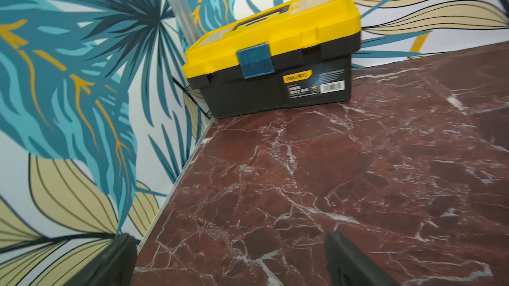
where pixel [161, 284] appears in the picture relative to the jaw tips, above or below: below
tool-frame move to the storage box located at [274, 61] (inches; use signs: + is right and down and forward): [3.4, -0.9, 13.0]
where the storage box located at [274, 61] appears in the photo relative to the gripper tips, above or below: above
